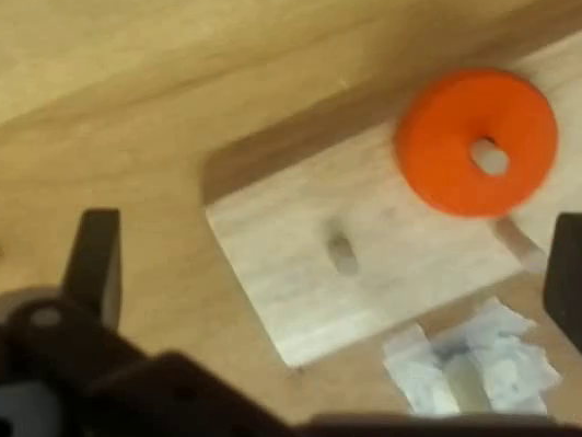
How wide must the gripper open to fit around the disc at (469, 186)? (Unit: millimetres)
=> 37 mm wide.
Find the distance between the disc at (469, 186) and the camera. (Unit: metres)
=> Around 0.195 m.
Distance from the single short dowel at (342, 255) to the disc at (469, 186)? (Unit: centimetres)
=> My estimate is 3.7 cm.
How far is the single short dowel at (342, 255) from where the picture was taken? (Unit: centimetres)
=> That's 20.9 cm.
